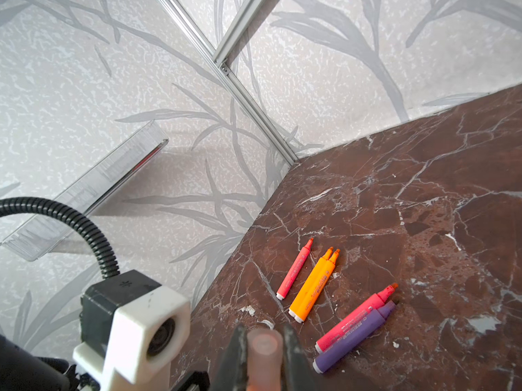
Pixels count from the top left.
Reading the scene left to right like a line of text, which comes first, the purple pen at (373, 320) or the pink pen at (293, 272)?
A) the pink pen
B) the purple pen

A)

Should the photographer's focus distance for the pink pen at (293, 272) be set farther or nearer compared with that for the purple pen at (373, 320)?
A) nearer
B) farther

B)

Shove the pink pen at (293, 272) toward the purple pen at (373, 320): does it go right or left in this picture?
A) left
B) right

B)

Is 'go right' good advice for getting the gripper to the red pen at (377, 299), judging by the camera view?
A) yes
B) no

A)

